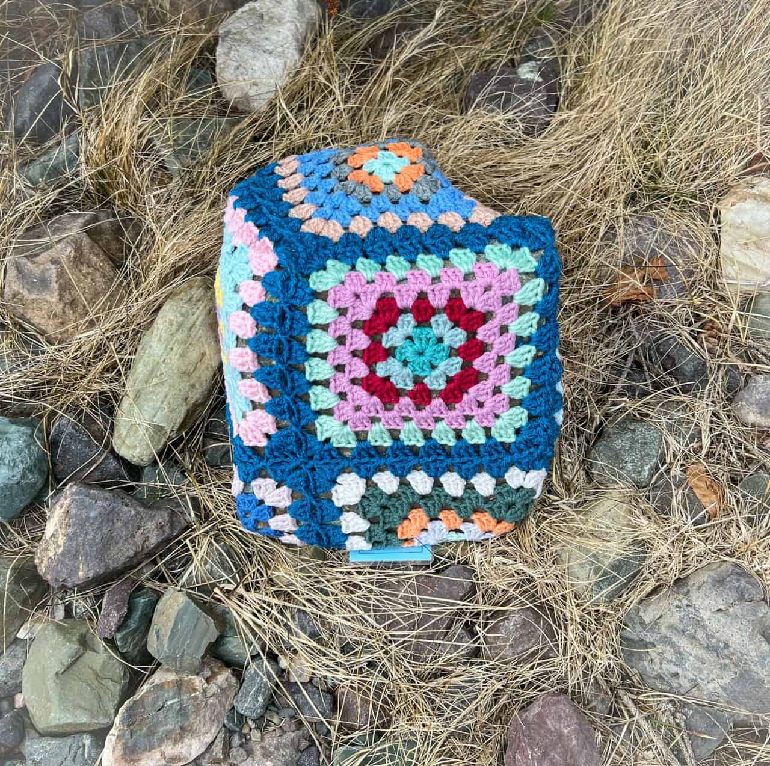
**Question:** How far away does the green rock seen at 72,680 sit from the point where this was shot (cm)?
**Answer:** Approx. 53.3 cm.

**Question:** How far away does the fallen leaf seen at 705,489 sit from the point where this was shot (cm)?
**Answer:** Approx. 59.0 cm.

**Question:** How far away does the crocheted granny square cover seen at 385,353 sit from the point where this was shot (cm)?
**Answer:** Approx. 52.8 cm.

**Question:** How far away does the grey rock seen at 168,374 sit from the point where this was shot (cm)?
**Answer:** Approx. 57.2 cm.

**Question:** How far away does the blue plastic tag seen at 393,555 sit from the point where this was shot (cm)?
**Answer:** Approx. 56.3 cm.

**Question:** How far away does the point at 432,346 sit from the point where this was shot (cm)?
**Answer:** Approx. 52.8 cm.

